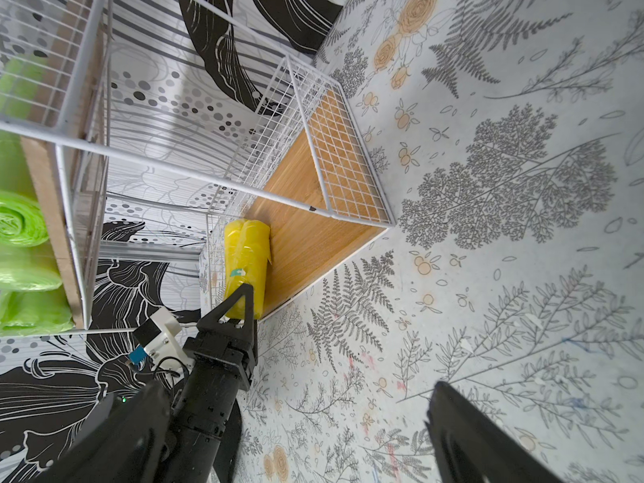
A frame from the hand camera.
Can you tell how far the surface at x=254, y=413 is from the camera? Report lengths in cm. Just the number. 44.1
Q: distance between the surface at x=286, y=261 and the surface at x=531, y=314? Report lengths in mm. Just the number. 270
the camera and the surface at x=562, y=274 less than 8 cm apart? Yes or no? no
